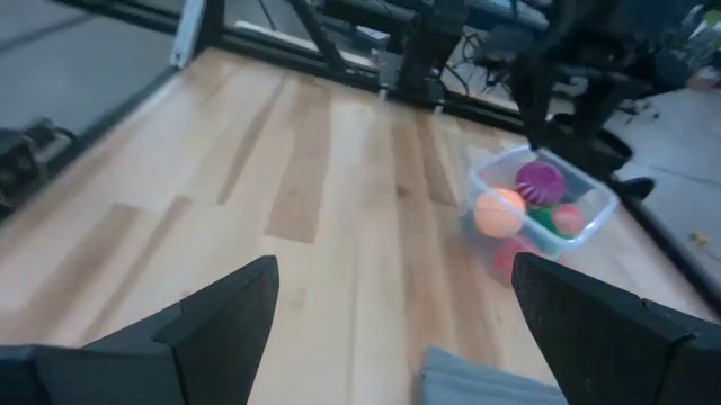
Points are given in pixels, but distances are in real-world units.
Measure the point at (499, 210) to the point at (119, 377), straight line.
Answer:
~33 cm.
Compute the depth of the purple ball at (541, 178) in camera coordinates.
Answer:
~42 cm.
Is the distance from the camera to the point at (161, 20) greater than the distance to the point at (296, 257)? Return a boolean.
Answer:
True
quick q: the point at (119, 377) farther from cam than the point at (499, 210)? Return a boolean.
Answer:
False
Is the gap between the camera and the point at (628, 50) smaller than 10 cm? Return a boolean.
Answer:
False
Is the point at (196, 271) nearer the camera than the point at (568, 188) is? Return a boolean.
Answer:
True
